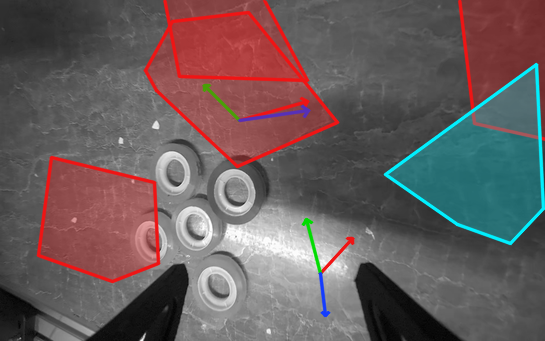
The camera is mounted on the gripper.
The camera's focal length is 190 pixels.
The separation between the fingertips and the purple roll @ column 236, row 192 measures nine centimetres.
